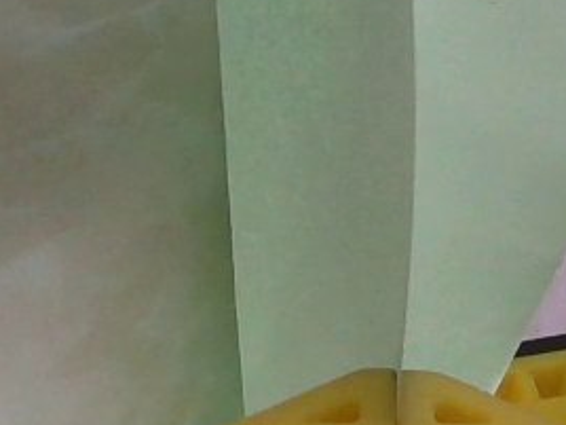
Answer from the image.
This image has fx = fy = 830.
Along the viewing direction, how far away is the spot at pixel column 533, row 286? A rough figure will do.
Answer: approx. 13 cm
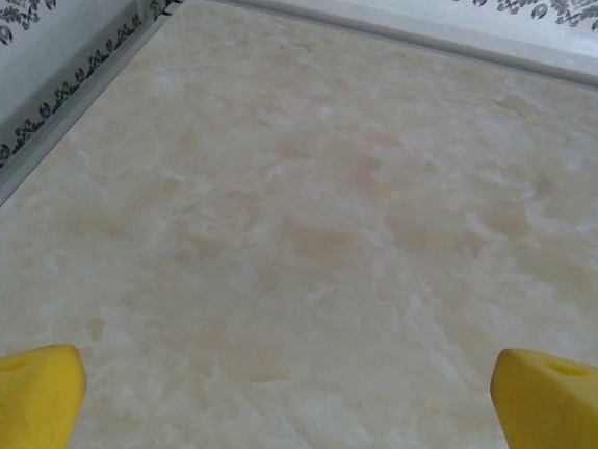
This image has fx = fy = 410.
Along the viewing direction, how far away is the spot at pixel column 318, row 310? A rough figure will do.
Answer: approx. 26 cm
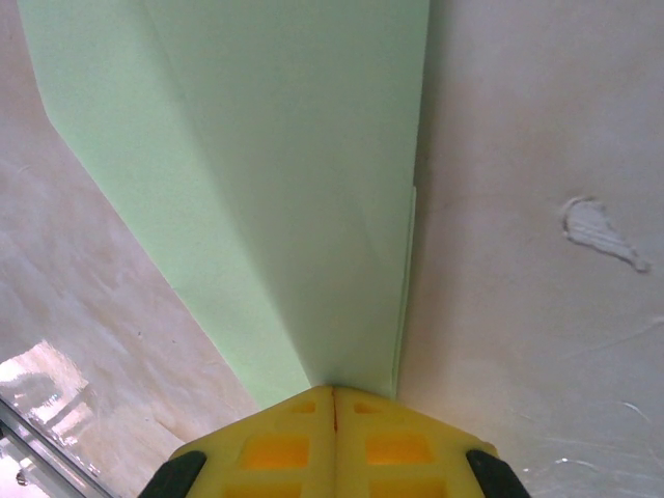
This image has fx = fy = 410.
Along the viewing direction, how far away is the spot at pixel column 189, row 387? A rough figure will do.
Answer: approx. 12 cm
